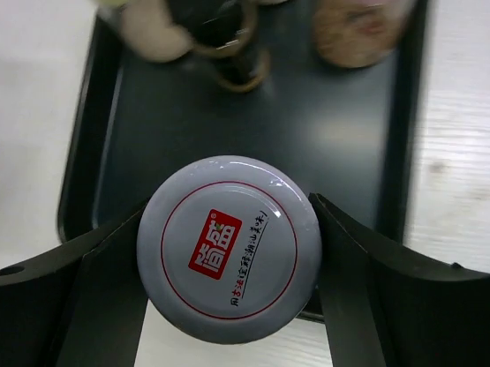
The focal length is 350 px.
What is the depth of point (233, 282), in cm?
10.4
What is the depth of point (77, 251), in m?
0.087
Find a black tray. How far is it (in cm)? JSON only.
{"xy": [334, 126], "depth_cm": 24.8}
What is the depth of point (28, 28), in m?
0.305
